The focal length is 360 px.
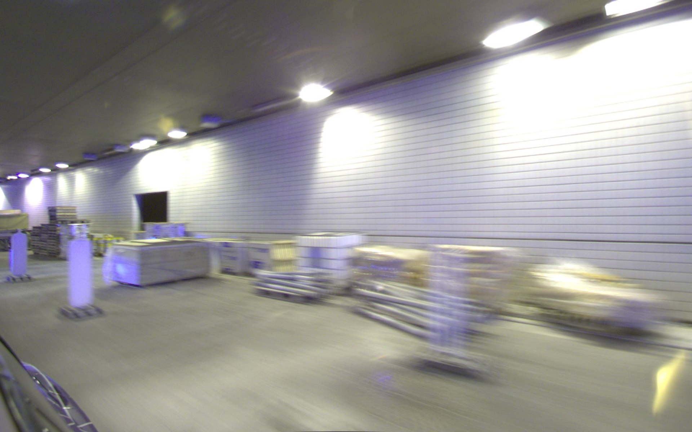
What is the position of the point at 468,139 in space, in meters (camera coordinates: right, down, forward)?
(2.36, -1.35, 6.62)

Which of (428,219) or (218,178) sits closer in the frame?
(428,219)

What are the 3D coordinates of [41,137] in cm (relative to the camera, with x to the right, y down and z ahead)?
(-1059, -267, 1273)

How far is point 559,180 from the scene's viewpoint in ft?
18.7

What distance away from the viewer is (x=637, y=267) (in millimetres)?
5057

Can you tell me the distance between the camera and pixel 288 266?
8.79 meters

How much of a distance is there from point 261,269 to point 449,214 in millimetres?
4809

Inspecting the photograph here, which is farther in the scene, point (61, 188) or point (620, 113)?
point (61, 188)

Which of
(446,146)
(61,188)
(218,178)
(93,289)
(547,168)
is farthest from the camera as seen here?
(61,188)

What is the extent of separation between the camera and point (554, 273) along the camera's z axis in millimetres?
4920

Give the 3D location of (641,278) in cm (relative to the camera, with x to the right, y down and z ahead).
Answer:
(420, 86, 503)

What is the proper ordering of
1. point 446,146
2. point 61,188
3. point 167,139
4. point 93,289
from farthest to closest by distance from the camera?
1. point 61,188
2. point 167,139
3. point 93,289
4. point 446,146

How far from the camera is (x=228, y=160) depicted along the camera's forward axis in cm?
1129

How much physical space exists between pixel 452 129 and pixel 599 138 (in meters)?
2.33

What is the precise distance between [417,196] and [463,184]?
95cm

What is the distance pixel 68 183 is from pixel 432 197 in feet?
69.1

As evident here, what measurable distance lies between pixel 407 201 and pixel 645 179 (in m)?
3.74

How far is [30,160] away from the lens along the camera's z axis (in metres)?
17.4

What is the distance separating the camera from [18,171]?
21040mm

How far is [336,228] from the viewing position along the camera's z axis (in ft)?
28.1

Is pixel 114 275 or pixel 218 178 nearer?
pixel 114 275

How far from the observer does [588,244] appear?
5407 mm

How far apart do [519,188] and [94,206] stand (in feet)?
62.6
